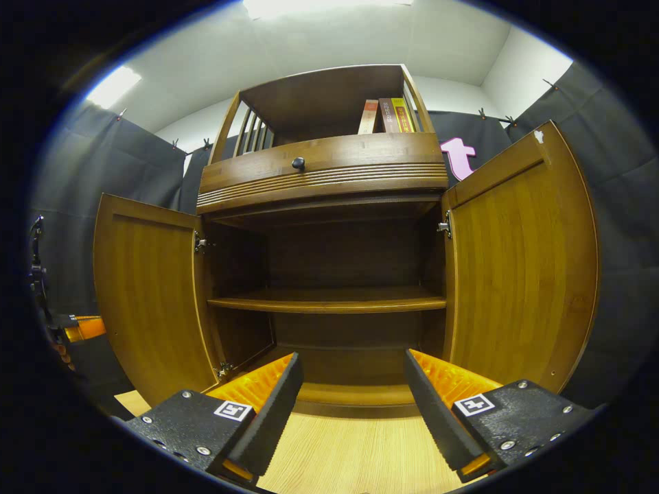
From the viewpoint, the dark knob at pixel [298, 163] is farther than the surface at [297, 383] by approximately 26.2 centimeters.
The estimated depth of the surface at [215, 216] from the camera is 45.0 centimeters.
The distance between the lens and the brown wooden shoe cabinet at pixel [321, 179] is 39.0 centimeters.
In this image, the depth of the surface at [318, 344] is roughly 77.2 centimeters.
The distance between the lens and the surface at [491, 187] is 20.3 centimeters.
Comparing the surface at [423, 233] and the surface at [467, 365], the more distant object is the surface at [423, 233].
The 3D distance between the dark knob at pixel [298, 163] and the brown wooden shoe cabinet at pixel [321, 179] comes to 5.8 centimeters.
